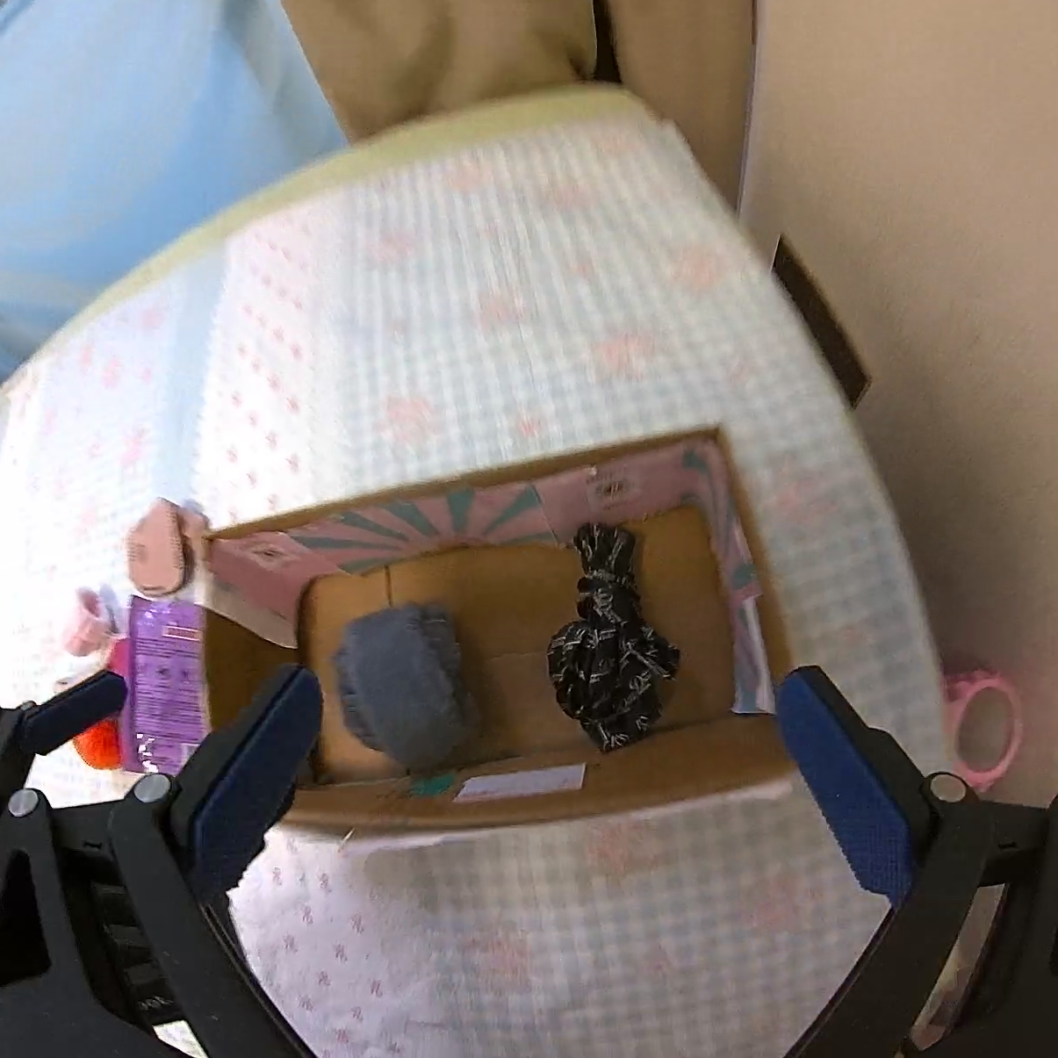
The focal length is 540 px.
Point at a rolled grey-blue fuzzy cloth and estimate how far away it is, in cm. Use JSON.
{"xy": [406, 696], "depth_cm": 26.5}
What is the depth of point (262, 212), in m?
0.53
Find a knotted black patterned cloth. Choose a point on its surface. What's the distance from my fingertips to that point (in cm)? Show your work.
Where the fingertips would meet: pixel (550, 666), depth ≈ 12.9 cm
Knotted black patterned cloth: pixel (610, 665), depth ≈ 27.7 cm
Forward = object depth − fingertip depth = 27.7 − 12.9 = 14.8 cm
Right of the fingertips ≈ 3.3 cm
Down from the fingertips ≈ 4.2 cm
Total distance = √(forward² + right² + down²) = √(14.8² + 3.3² + 4.2²) = 15.7 cm
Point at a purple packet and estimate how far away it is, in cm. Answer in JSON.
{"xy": [164, 679], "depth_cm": 32.7}
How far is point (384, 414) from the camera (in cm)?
39.5
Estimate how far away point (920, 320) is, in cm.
40.0
